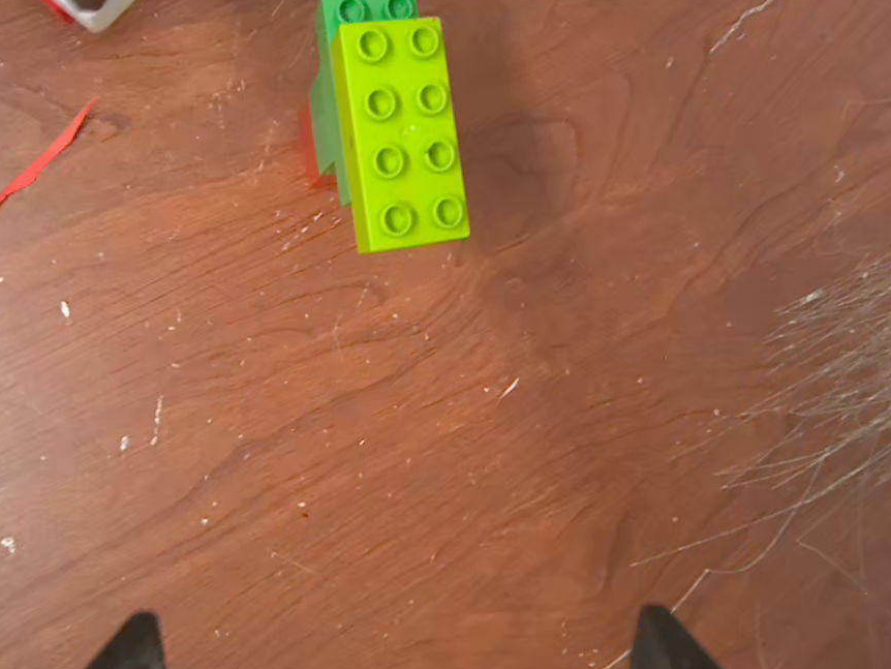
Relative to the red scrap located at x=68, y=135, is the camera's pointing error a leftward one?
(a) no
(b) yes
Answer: a
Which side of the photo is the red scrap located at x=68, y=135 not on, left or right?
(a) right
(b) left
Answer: a
